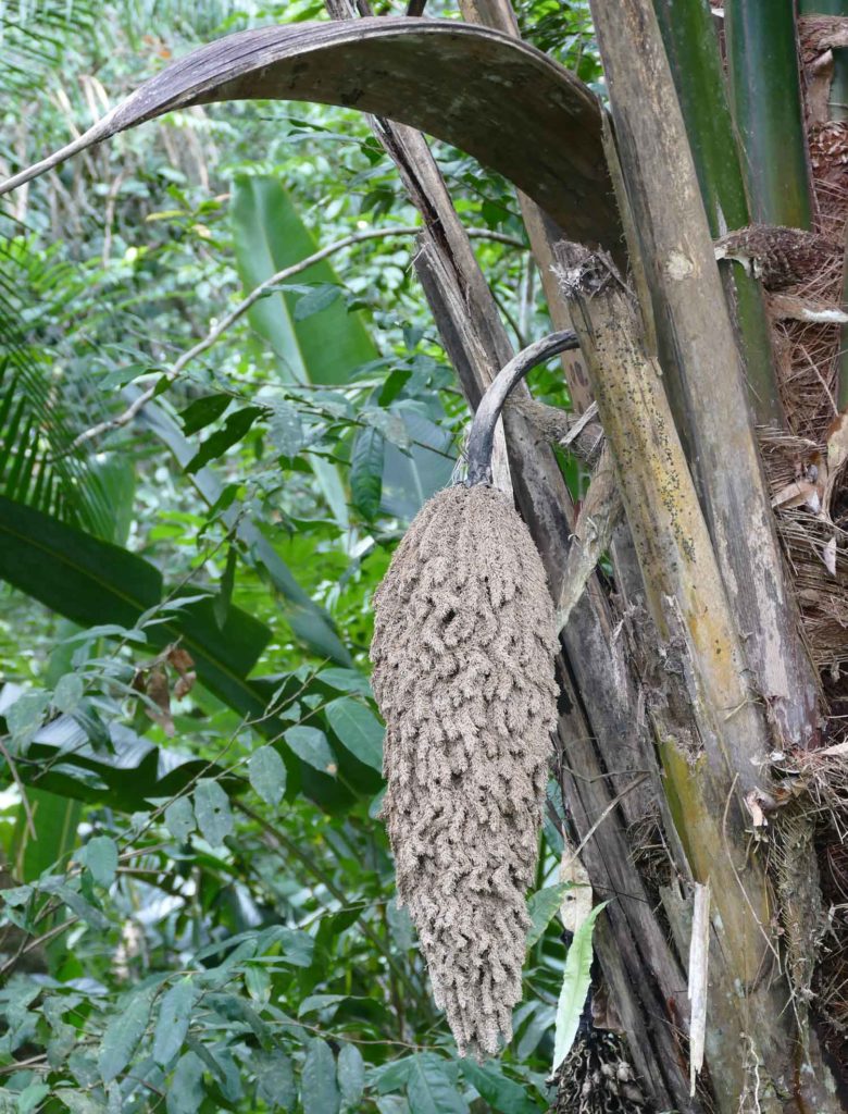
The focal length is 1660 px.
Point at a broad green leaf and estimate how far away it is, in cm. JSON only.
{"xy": [275, 313], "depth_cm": 290.6}
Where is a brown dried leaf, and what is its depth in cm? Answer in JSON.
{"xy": [159, 700], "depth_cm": 208.9}
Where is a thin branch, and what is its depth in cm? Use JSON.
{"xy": [244, 310], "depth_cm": 225.8}
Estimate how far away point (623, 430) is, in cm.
130.7
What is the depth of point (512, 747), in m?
1.221
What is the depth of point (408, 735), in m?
1.229
